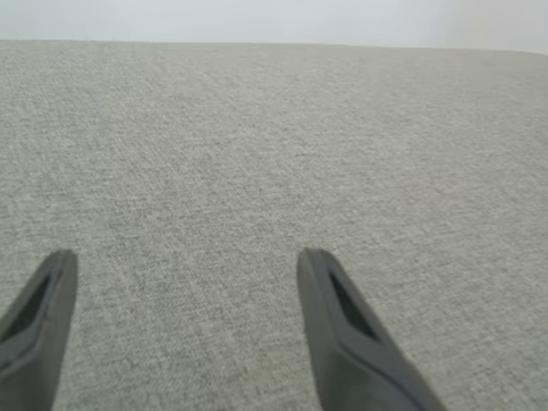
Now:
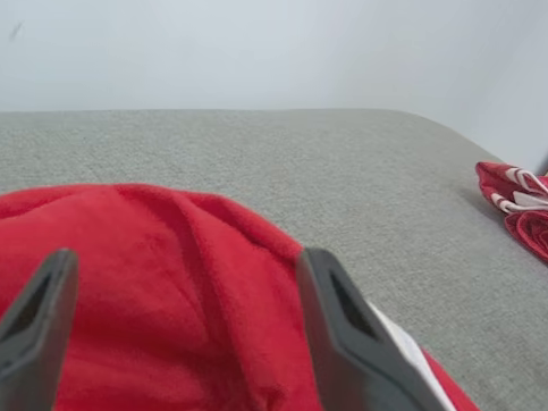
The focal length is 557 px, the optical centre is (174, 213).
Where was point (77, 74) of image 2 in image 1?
[187, 28]
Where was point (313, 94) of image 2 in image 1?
[432, 47]
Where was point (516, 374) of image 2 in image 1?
out of view
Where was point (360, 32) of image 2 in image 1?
out of view
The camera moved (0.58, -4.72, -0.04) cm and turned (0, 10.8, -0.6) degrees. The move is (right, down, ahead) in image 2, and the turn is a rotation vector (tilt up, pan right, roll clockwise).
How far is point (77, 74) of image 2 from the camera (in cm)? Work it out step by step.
Same point in image 1: (187, 28)
Lens distortion: small
With the camera's turn undone = (187, 28) rotated by (0, -10.8, 0.6) degrees = (83, 25)
Shift in y = 25 - 74 = -49 px
Pixels from centre = 25 - 213 = -188 px
Depth = (focal length * move down - pixels from centre * move ahead) / shift = (557 * (-4.72) - (-188) * (-0.04)) / (-49) = (-2629.04 - 7.52) / (-49) = -2636.56 / (-49) = 53.8 cm
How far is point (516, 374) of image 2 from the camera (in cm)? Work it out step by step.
Same point in image 1: out of view, so can't triangulate
Estimated depth: about 25.4 cm
